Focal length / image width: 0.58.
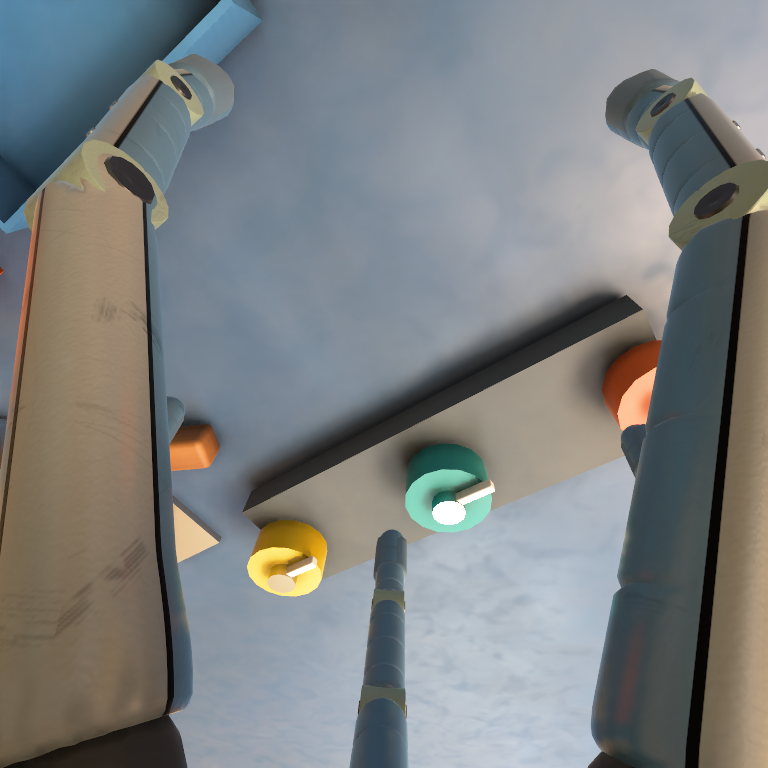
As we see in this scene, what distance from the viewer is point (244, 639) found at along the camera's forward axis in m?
0.418

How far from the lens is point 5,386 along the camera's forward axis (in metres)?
0.291

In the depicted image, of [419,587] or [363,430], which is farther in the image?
[419,587]

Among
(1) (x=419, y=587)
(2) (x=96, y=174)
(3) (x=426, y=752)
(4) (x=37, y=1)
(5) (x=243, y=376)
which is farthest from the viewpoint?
(3) (x=426, y=752)

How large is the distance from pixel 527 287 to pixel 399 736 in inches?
7.76

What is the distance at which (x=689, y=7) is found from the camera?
0.179 meters

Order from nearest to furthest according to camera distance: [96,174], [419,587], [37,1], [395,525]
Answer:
[96,174] → [37,1] → [395,525] → [419,587]

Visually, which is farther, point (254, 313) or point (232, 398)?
point (232, 398)

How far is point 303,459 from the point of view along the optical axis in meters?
0.306

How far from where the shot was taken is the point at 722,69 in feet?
0.617

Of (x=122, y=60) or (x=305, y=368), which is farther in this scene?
(x=305, y=368)

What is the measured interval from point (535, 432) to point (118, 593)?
243mm

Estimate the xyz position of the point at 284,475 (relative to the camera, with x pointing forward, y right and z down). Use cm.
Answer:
(30.8, -6.6, 6.1)

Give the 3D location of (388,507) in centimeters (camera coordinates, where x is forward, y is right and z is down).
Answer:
(29.2, 0.3, 7.8)

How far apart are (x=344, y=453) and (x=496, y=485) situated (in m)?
0.094

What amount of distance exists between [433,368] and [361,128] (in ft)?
0.416

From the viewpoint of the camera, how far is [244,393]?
28.3 cm

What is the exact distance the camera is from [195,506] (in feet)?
1.100

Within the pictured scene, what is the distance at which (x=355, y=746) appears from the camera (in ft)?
0.398

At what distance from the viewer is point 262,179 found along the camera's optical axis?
220 millimetres

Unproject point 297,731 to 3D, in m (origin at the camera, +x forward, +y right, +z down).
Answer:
(0.503, -0.094, 0.377)

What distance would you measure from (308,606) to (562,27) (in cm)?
40.9

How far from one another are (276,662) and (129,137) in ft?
1.554
